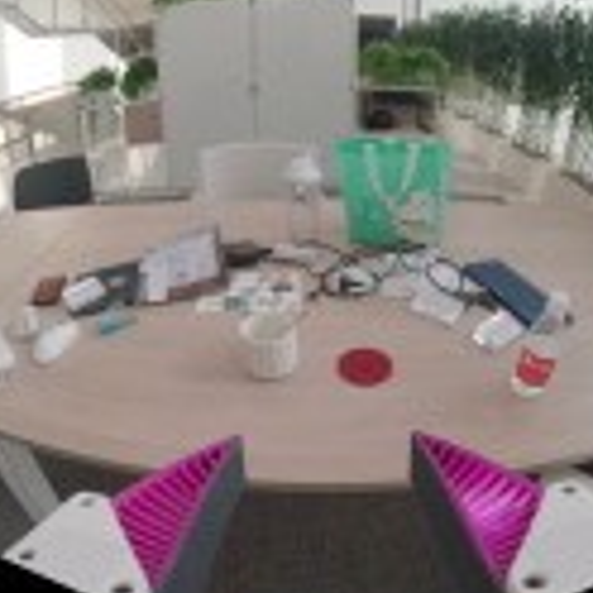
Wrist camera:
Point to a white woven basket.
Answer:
(270, 327)
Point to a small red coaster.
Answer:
(370, 365)
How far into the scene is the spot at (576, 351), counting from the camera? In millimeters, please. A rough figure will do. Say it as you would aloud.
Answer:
Six hundred thirty-nine millimetres.
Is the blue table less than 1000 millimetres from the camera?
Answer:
Blue table not visible.
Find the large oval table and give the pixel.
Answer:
(83, 389)
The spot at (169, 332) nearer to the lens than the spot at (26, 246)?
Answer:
Yes.
